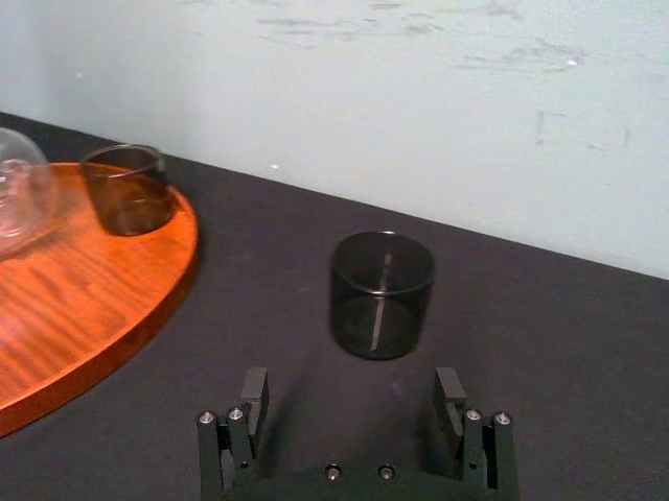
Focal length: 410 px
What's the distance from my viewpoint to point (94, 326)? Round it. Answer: About 28 centimeters
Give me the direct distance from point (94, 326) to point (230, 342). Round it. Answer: About 9 centimeters
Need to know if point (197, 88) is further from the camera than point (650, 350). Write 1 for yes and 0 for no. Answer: 1
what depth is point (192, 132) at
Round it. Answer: About 51 centimeters
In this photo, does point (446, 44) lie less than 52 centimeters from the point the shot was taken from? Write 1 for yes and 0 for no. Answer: 1
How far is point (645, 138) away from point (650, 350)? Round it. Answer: About 17 centimeters
